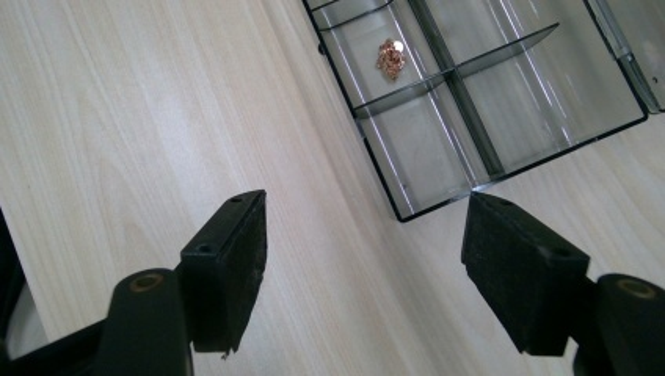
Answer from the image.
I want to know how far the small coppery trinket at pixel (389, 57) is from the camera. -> I'd say 20.3 cm.
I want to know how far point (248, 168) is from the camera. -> I'd say 20.3 cm.
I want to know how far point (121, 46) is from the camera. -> I'd say 21.1 cm.
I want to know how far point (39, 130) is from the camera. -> I'd say 20.8 cm.
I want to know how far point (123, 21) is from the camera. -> I'd say 21.2 cm.
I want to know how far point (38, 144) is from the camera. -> I'd say 20.8 cm.
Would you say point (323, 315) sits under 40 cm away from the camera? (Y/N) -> Y.
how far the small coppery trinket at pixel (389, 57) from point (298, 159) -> That's roughly 8.2 cm.
